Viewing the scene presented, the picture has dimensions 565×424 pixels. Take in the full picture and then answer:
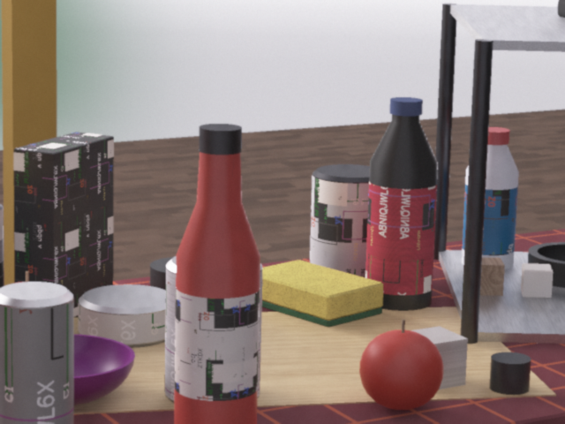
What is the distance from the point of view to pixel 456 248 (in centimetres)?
185.2

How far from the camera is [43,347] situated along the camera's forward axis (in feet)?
3.691

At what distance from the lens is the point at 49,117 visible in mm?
3347

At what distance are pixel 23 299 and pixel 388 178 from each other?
1.763ft

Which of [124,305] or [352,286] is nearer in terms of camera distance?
[124,305]

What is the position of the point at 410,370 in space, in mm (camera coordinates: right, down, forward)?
(96, 119, 1300)

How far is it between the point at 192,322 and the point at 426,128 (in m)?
5.729

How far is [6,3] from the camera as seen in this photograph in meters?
3.284

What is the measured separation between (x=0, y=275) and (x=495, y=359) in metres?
0.435

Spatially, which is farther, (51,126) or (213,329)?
(51,126)

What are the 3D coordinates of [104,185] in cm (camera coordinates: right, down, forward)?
(-16.2, -2.5, 157.6)

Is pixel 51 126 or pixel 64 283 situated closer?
pixel 64 283

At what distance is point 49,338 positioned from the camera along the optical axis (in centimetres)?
112.6

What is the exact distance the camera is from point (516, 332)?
4.967 feet

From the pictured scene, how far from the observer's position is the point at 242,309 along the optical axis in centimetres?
121.3

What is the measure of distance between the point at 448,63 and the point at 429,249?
0.787 ft

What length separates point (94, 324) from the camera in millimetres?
1469
